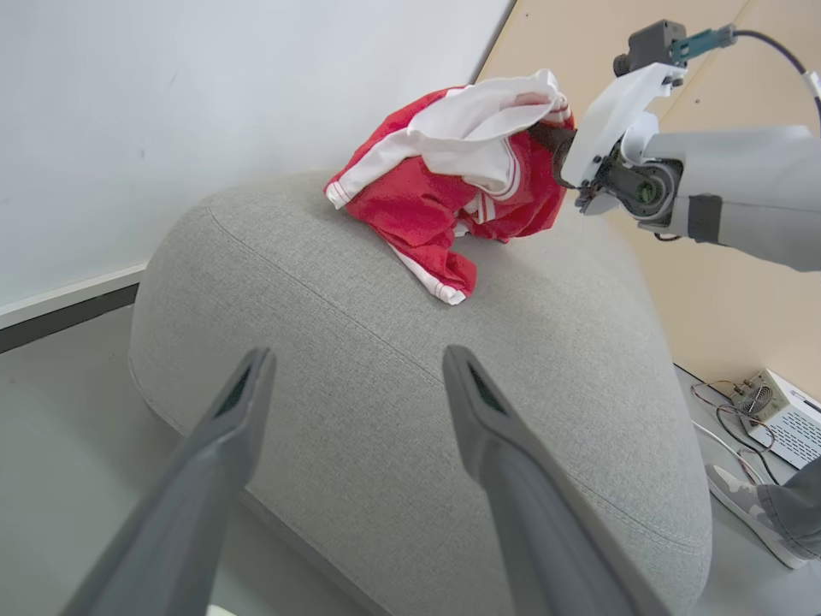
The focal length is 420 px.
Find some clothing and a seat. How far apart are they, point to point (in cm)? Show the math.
Clothing: at (451, 171), depth ≈ 35.8 cm
Seat: at (399, 410), depth ≈ 31.3 cm
Difference across the image ≈ 20.2 cm
Depth difference = 35.8 − 31.3 = 4.5 cm
Total distance = √(difference across the image² + depth difference²) = √(20.2² + 4.5²) = 20.7 cm
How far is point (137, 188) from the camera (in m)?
0.575
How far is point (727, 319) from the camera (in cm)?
129.7
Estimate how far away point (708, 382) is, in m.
1.393
